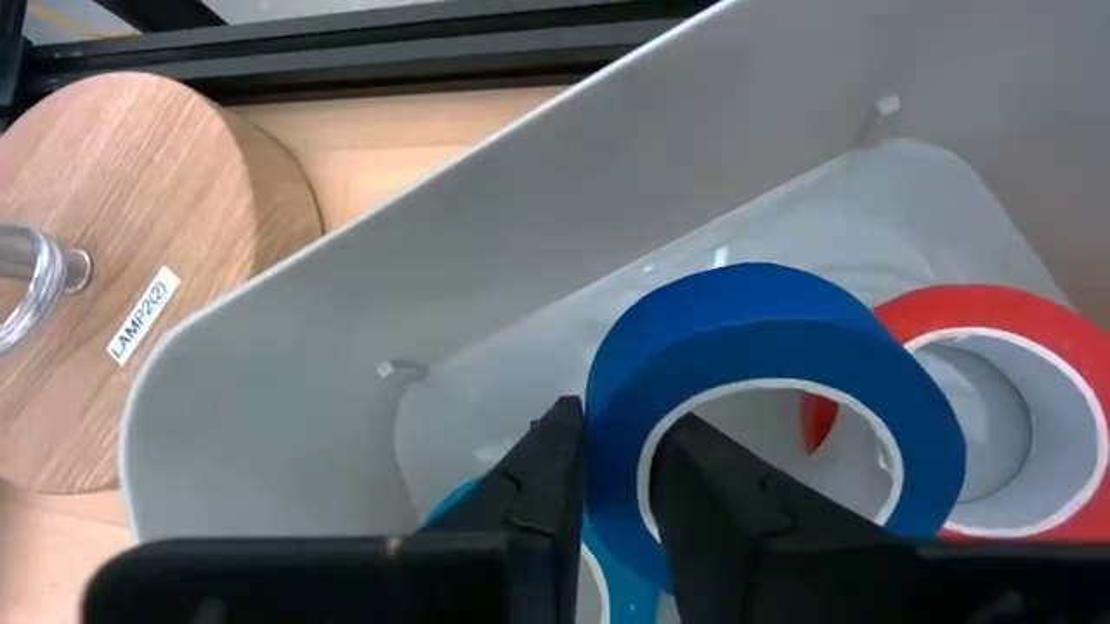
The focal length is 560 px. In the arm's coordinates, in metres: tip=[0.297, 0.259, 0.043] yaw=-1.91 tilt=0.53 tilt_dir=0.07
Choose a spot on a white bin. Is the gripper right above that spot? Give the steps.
White bin: pixel (283, 444)
Where the gripper would land: (611, 415)
Offset right in the image: about -0.069 m
Offset up in the image: about -0.005 m
Image right, in the arm's axes = (cos(yaw), sin(yaw)) = (cos(-1.91), sin(-1.91)) = (-0.333, -0.943)
Image up, in the arm's axes = (-sin(yaw), cos(yaw)) = (0.943, -0.333)
Move = offset right * image right + offset up * image up = -0.069 * (-0.333, -0.943) + (-0.005) * (0.943, -0.333) = (0.018, 0.067) m
Target = tip + move = (0.297, 0.259) + (0.018, 0.067) = (0.315, 0.326) m
Distance to move = sqrt(0.018^2 + 0.067^2) = 0.069 m
Lined up (within 0.02 m)? 0.069 >= 0.02, so no
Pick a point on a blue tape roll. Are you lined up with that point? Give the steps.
Blue tape roll: pixel (750, 326)
Where the gripper would land: (611, 415)
Offset right in the image: about 0.024 m
Offset up in the image: about 0.015 m
Image right, in the arm's axes = (cos(yaw), sin(yaw)) = (cos(-1.91), sin(-1.91)) = (-0.333, -0.943)
Image up, in the arm's axes = (-sin(yaw), cos(yaw)) = (0.943, -0.333)
Move = offset right * image right + offset up * image up = 0.024 * (-0.333, -0.943) + 0.015 * (0.943, -0.333) = (0.006, -0.028) m
Target = tip + move = (0.297, 0.259) + (0.006, -0.028) = (0.303, 0.231) m
Distance to move = sqrt(0.006^2 + (-0.028)^2) = 0.029 m
Lined up (within 0.02 m)? 0.029 >= 0.02, so no
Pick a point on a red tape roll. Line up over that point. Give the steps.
Red tape roll: pixel (996, 321)
Where the gripper would land: (611, 415)
Offset right in the image: about 0.073 m
Offset up in the image: about 0.017 m
Image right, in the arm's axes = (cos(yaw), sin(yaw)) = (cos(-1.91), sin(-1.91)) = (-0.333, -0.943)
Image up, in the arm's axes = (-sin(yaw), cos(yaw)) = (0.943, -0.333)
Move = offset right * image right + offset up * image up = 0.073 * (-0.333, -0.943) + 0.017 * (0.943, -0.333) = (-0.008, -0.074) m
Target = tip + move = (0.297, 0.259) + (-0.008, -0.074) = (0.289, 0.185) m
Distance to move = sqrt((-0.008)^2 + (-0.074)^2) = 0.074 m
Lined up already (within 0.02 m)? 0.074 >= 0.02, so no
